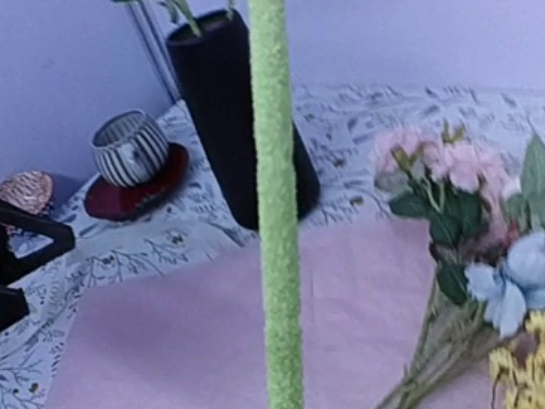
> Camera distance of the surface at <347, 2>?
around 0.618m
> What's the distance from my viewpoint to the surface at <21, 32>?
around 0.680m
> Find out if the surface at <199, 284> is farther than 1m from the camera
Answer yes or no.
no
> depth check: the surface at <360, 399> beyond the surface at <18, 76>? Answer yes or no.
no
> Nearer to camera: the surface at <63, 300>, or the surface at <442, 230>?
the surface at <442, 230>
